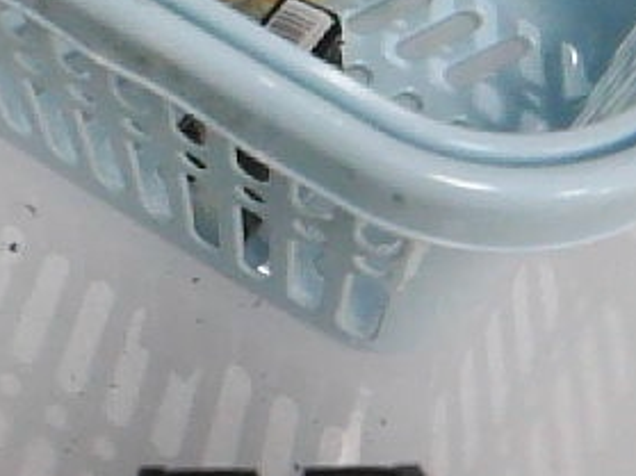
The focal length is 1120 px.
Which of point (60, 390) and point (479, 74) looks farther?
point (479, 74)

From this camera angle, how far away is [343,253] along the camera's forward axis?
0.301m

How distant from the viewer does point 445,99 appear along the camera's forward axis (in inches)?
16.78

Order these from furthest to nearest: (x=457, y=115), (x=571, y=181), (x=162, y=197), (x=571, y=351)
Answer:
(x=457, y=115), (x=571, y=351), (x=162, y=197), (x=571, y=181)

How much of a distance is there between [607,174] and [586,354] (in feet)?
0.649

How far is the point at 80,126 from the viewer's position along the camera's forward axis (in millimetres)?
344

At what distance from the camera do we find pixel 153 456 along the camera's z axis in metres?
0.365

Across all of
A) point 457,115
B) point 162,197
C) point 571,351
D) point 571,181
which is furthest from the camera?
point 457,115

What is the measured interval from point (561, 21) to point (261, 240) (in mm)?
159

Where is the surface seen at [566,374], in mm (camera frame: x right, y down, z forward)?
(85, 47, 391)

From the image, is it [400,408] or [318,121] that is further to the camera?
[400,408]

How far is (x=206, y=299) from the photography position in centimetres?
39.0

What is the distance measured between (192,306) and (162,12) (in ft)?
0.608

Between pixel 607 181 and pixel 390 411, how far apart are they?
187 mm

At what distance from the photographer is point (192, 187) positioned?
0.345 meters

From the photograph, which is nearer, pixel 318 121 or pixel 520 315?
pixel 318 121

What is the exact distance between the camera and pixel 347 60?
1.412ft

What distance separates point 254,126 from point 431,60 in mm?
229

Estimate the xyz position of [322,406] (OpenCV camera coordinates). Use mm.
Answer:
(1, 57, 378)

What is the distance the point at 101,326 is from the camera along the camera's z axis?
1.254ft

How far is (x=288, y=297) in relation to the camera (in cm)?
36.6

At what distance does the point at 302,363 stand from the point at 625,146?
0.190 metres

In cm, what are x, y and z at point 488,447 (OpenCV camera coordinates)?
(5.7, 7.0, 37.7)
